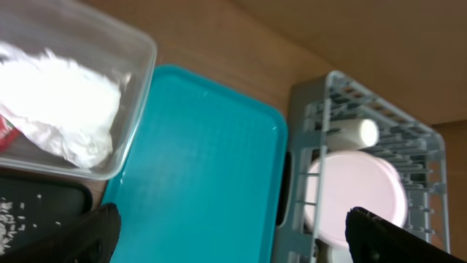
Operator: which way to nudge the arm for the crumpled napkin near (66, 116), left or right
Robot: left
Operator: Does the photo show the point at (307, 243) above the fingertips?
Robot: no
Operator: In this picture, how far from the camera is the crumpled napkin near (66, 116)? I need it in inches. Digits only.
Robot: 11.8
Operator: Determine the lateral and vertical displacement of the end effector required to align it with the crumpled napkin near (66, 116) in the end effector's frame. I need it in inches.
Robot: left by 8.5, down by 1.6
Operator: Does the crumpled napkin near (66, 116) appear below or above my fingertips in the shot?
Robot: above
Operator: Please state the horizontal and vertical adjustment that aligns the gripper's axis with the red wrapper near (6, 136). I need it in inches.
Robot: left by 10.9, down by 2.3
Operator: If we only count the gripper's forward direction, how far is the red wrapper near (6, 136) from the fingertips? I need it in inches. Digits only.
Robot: 7.1
